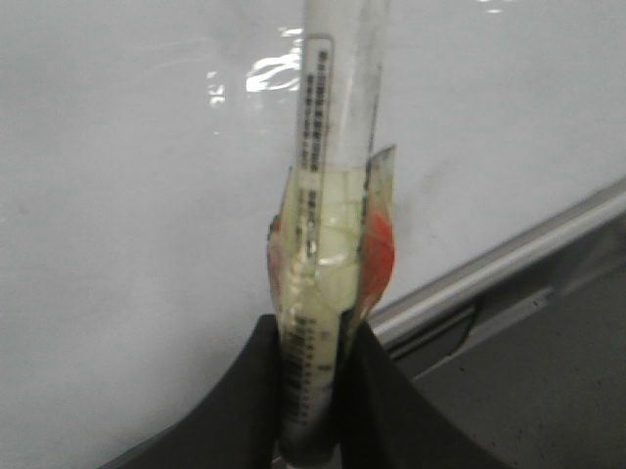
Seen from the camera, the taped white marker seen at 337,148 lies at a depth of 0.08 m.
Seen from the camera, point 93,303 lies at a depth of 0.20 m.
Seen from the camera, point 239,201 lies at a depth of 0.21 m.
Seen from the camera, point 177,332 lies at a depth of 0.22 m.
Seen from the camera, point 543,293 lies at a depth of 0.63 m.
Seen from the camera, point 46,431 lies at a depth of 0.22 m.
